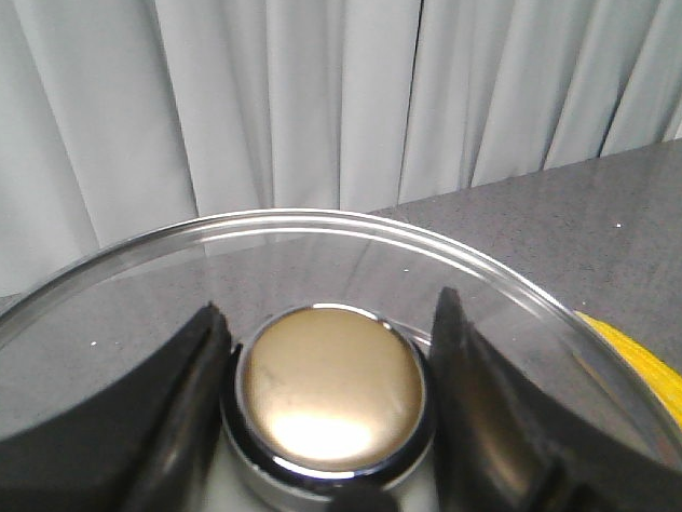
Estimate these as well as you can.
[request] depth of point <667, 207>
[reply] 770 millimeters
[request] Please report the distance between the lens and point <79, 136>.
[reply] 528 millimeters
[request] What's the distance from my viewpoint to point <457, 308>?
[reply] 116 millimeters
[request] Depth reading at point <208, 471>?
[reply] 100 millimeters
